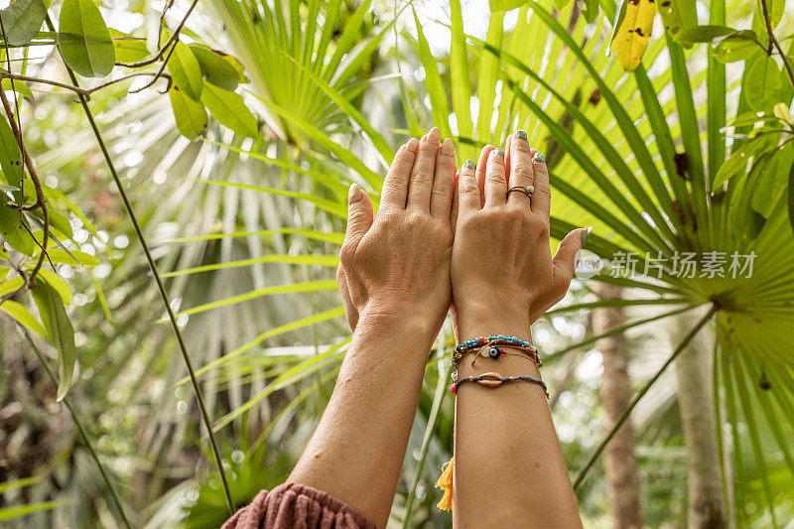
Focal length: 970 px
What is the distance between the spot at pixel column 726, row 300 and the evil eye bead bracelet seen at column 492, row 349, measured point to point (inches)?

14.4 inches

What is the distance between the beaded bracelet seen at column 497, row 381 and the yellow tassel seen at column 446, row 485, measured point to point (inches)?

3.5 inches

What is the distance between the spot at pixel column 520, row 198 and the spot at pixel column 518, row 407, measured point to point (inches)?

7.0 inches

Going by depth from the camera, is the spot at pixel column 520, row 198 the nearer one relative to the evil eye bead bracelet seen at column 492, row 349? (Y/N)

N

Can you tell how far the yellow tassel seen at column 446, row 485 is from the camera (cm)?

62.9 centimetres

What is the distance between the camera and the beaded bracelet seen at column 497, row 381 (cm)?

58.4 centimetres

